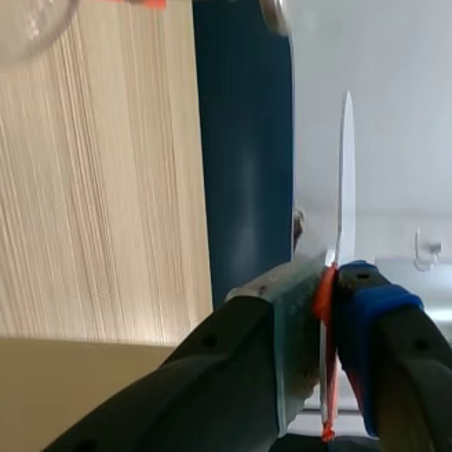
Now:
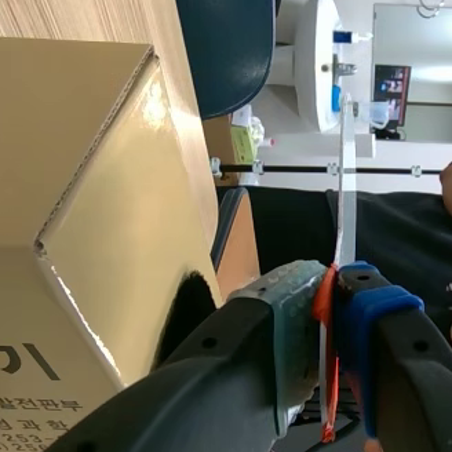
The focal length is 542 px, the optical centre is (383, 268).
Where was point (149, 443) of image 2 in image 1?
on the gripper
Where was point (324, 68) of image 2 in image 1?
hidden
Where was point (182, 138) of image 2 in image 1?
hidden
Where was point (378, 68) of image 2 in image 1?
hidden
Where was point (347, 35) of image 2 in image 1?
hidden
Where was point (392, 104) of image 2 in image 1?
hidden
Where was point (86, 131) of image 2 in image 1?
hidden
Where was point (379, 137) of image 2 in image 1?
hidden
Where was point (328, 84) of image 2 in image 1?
hidden
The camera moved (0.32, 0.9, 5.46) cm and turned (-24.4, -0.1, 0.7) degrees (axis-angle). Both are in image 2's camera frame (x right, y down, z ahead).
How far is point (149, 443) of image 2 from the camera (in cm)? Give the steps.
In image 1: it moves with the camera, so can't triangulate
Depth ≈ 6.5 cm
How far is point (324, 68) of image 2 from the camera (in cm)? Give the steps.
In image 1: hidden, so can't triangulate
Depth ≈ 231.6 cm
